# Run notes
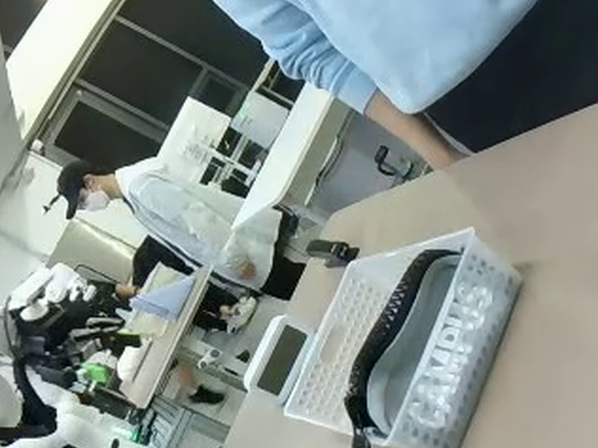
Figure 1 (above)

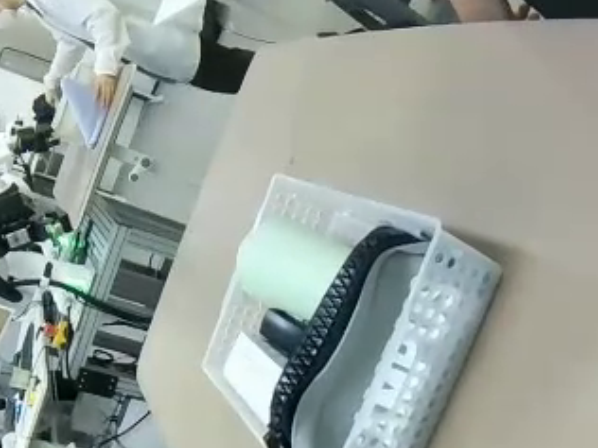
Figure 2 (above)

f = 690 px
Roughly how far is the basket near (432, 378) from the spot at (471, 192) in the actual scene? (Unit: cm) 15.5
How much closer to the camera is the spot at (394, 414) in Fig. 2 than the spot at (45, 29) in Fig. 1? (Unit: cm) 468.7
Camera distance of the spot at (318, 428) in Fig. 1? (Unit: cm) 87.6
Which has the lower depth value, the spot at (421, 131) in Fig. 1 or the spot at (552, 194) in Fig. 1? spot at (552, 194) in Fig. 1
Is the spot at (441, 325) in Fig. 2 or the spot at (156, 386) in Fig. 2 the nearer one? spot at (441, 325) in Fig. 2
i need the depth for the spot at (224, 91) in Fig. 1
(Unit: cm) 602.4
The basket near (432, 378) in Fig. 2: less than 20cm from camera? No.
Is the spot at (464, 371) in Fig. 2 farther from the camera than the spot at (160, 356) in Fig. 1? No.
